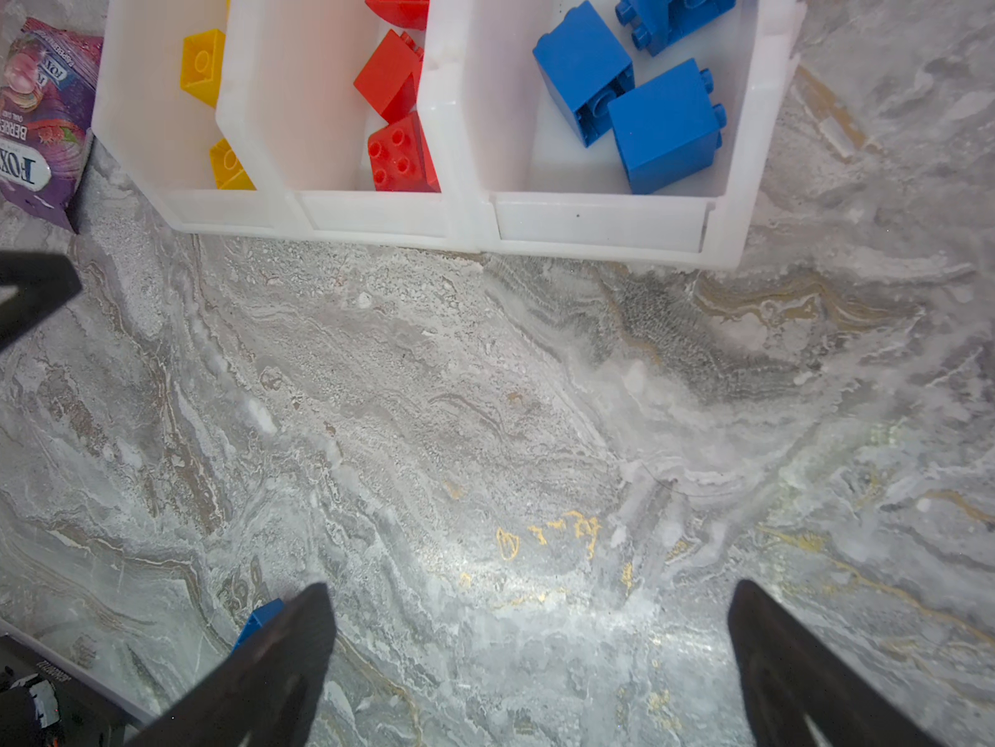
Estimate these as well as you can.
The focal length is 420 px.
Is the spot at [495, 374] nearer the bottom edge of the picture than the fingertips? No.
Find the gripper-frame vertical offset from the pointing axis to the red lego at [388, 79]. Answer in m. You'd move 0.117 m up.
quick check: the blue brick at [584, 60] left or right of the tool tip Right, as far as I can tell.
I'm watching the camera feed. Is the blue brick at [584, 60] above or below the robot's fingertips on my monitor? In the photo, the blue brick at [584, 60] is above the robot's fingertips.
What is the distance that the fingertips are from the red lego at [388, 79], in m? 0.273 m from the fingertips.
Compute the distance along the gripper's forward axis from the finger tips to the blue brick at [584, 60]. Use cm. Still 16.6 cm.
